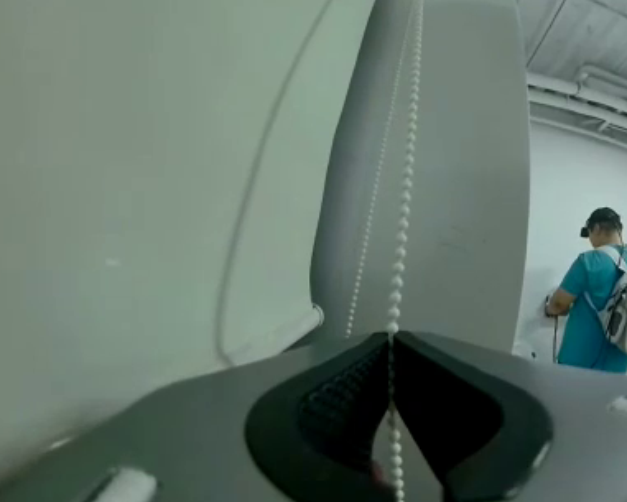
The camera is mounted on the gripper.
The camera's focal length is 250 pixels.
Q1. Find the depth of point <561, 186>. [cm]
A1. I'd estimate 129.7 cm.

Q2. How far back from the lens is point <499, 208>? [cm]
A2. It's about 18.9 cm away.

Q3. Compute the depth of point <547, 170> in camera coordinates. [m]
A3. The depth is 1.340 m.

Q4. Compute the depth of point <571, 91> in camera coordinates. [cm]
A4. Around 84.7 cm.

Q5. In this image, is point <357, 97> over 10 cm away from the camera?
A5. yes

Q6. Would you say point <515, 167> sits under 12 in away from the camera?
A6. yes

